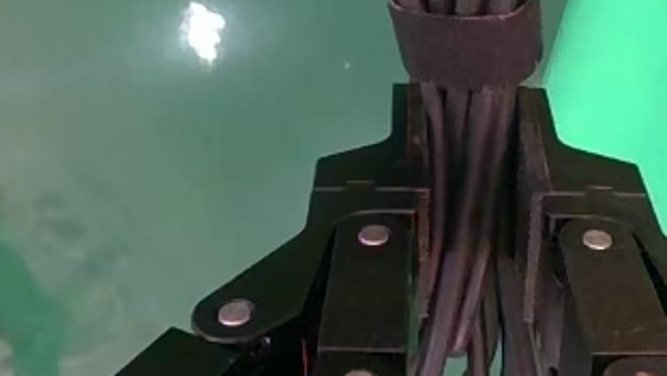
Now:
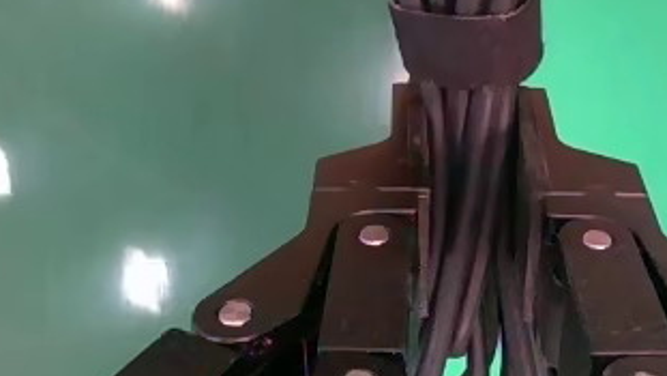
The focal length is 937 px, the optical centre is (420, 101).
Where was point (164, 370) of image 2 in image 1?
on the gripper
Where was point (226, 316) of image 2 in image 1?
on the gripper
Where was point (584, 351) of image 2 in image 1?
on the gripper
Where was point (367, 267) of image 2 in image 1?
on the gripper
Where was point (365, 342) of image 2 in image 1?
on the gripper
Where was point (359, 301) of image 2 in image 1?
on the gripper
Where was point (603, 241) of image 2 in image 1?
on the gripper
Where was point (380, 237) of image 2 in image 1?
on the gripper
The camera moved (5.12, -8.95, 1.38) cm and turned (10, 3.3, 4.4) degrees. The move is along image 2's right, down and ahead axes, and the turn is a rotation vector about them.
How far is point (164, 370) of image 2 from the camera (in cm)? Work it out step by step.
Same point in image 1: it moves with the camera, so can't triangulate
Depth by eye ~ 9.8 cm
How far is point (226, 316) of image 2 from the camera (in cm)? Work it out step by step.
Same point in image 1: it moves with the camera, so can't triangulate
Depth by eye ~ 10.8 cm
